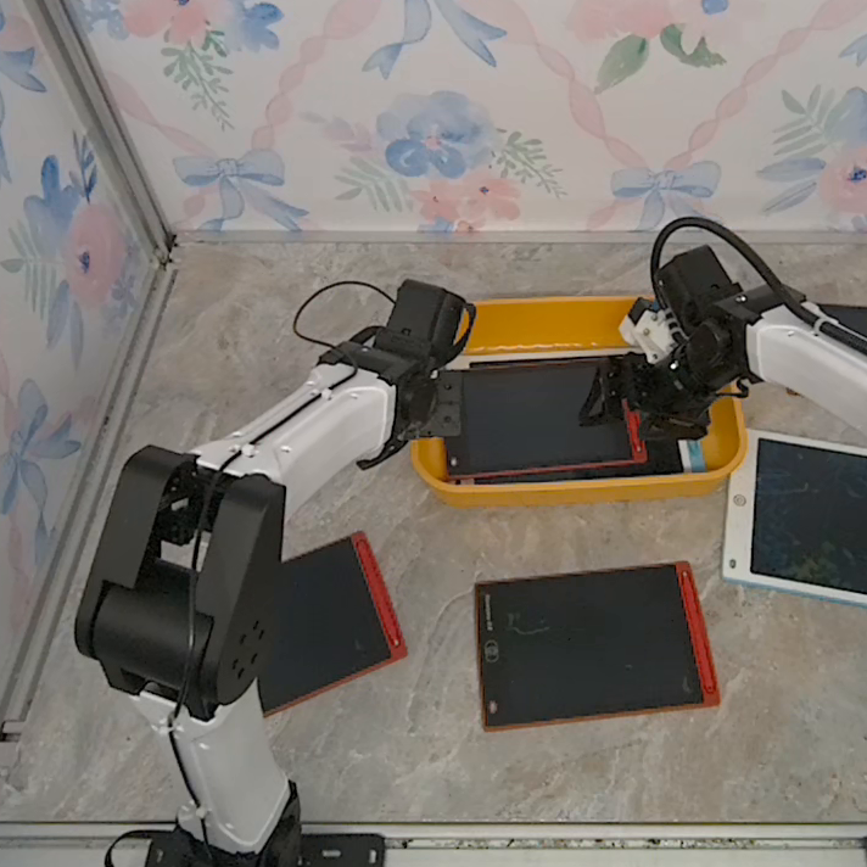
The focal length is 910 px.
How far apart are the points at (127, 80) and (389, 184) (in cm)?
33.1
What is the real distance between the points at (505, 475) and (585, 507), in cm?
9.2
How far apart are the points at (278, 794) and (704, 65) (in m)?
0.858
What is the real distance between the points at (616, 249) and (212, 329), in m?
0.531
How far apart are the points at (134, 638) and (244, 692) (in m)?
0.068
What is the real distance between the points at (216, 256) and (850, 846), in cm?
99.0
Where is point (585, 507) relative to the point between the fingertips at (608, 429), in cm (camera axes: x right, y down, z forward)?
-2.6, 8.2, -2.0
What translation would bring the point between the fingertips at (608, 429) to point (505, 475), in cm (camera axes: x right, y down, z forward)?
-11.2, 4.8, -2.0
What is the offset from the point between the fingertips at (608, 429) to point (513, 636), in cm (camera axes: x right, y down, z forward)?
-10.1, 19.1, -10.9
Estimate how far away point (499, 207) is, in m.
1.225
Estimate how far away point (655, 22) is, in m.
1.021
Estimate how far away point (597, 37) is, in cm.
104.0
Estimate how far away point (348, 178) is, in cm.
119.5
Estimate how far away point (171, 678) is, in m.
0.493
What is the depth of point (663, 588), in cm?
92.5
